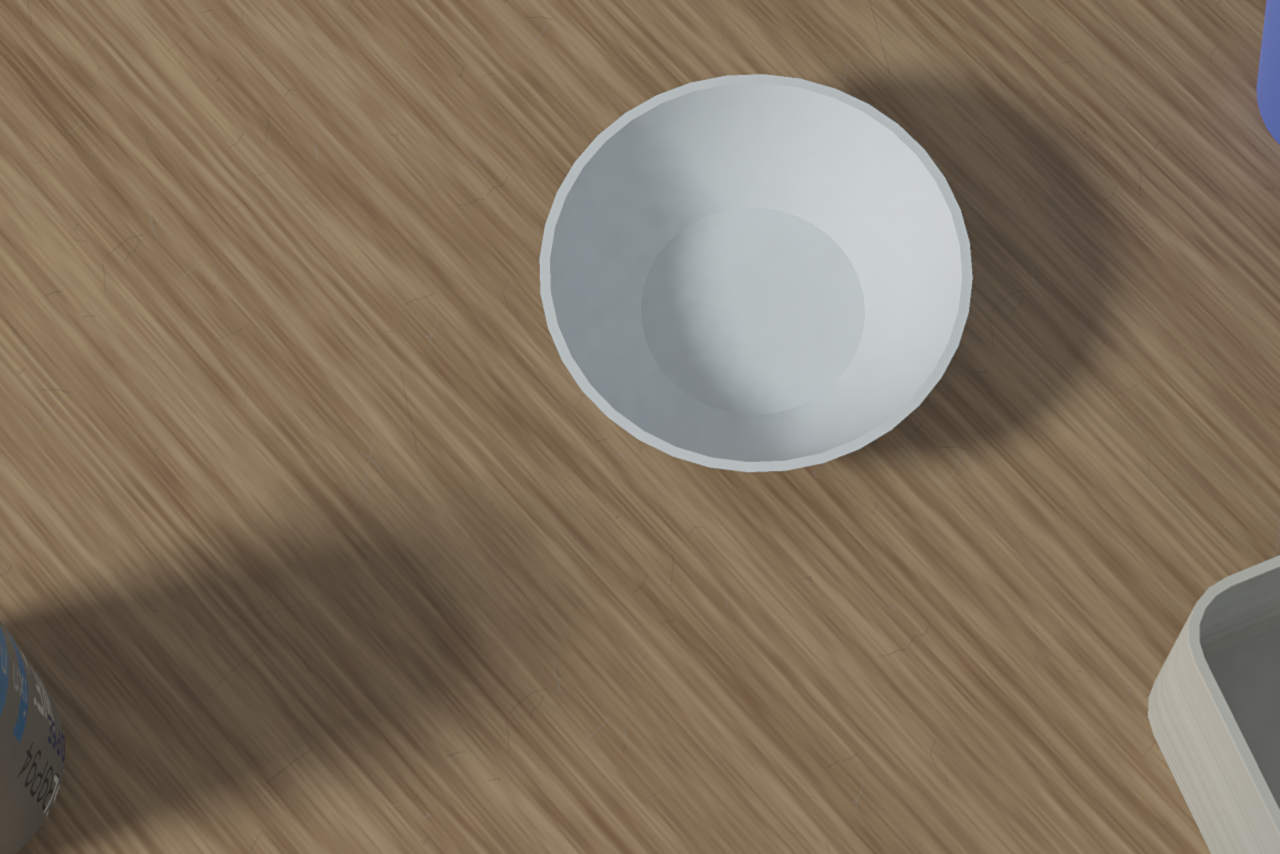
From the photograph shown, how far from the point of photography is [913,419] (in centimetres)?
94.0

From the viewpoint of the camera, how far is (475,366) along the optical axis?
947mm

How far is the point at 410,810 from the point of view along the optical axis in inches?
35.42

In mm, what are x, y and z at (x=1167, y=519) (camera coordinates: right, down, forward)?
(156, 27, 929)

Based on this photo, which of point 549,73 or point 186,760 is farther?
point 549,73

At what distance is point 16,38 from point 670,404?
242 mm

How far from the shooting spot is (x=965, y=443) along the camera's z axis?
93.7 cm

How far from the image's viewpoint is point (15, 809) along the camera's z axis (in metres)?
0.866

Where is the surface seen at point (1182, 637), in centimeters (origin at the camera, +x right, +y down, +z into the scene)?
(14.7, 5.7, 84.9)

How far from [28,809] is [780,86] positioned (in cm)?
30.5

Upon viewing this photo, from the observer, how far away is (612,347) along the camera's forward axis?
0.935 meters

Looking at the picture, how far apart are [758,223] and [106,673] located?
238 millimetres

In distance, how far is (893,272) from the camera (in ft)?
3.100

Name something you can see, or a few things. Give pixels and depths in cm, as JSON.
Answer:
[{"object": "bowl", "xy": [755, 273], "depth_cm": 95.3}]

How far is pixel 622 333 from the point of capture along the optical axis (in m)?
0.941

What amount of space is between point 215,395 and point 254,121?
0.092 meters

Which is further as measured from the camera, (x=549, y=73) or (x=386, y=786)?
(x=549, y=73)
